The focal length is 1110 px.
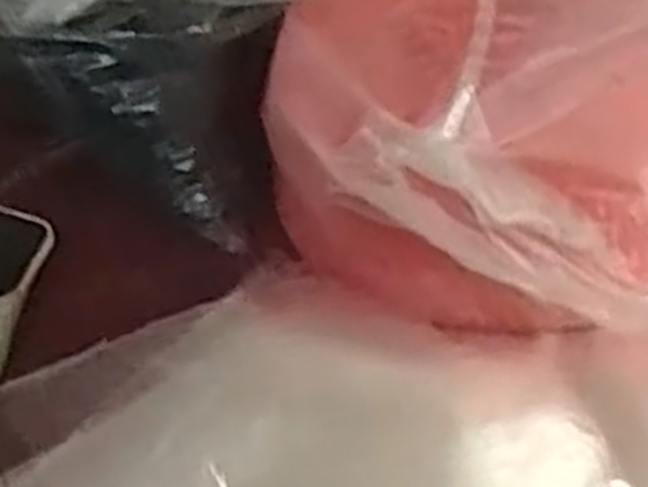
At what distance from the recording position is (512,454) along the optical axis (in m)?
0.571

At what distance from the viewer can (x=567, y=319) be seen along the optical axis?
0.666 m

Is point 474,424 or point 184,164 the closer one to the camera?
point 474,424

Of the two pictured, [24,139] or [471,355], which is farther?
[24,139]

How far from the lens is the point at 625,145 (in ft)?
1.968

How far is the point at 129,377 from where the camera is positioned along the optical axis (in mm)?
558

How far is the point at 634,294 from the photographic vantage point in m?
0.558

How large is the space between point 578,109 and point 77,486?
322 millimetres

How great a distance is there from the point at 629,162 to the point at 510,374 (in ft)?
0.421

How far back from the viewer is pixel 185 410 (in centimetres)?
55.8

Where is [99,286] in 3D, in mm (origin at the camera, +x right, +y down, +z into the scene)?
(-145, 28, 710)

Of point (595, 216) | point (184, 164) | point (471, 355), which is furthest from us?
point (184, 164)

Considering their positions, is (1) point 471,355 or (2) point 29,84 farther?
(2) point 29,84

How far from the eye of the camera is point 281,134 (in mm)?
622

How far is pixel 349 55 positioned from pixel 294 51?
3.6 centimetres

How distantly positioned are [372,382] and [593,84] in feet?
0.652

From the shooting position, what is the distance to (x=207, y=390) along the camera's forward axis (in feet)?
1.868

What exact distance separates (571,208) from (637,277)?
0.149ft

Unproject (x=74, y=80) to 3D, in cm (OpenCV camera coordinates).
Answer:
(-15.4, -10.0, 67.5)

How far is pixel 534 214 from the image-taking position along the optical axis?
55.4cm

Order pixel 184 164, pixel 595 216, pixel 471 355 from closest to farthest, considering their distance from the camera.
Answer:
pixel 595 216 → pixel 471 355 → pixel 184 164

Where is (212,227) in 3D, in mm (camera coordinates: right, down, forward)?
(-71, -11, 708)
